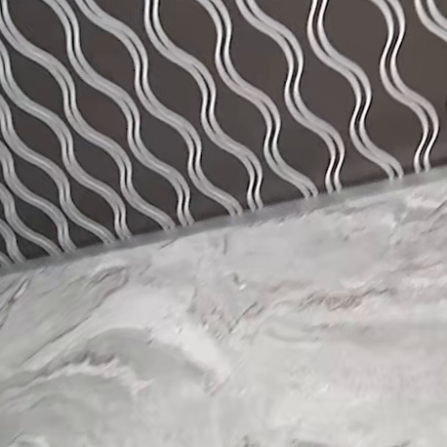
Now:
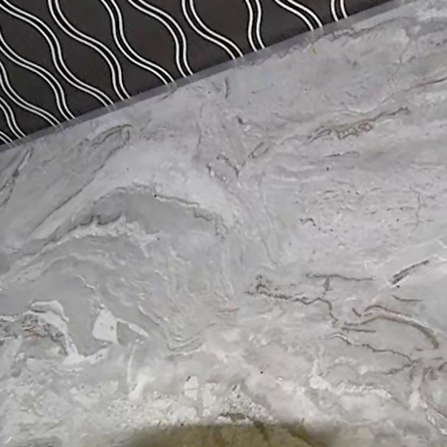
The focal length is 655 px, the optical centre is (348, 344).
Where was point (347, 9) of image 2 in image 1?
[341, 184]
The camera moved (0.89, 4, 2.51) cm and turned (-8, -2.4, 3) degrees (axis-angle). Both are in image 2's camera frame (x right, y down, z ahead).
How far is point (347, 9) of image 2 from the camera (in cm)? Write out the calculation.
Match in image 1: (341, 184)
Lens distortion: small, but non-square pixels can throw off triangulation
Depth ≈ 52.2 cm
